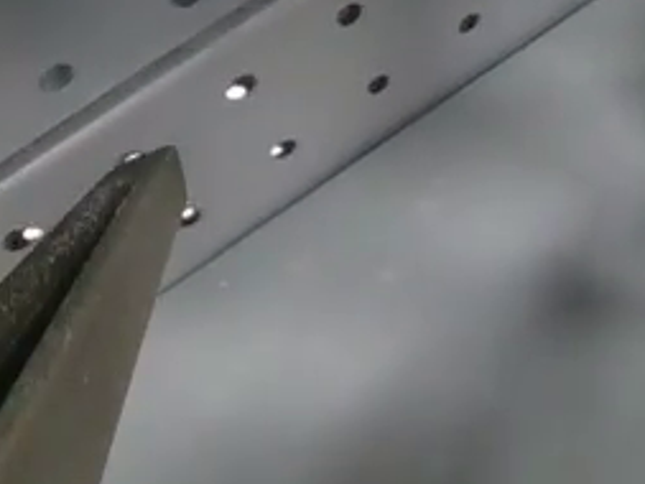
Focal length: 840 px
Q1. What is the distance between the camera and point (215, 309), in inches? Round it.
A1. ~7 in

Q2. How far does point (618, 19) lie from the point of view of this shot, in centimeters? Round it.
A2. ~19 cm

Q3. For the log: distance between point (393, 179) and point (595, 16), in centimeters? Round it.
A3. ~6 cm

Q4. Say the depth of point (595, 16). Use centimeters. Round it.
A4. ~20 cm

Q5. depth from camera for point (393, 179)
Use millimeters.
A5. ~191 mm

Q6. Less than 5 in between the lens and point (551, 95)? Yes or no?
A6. no

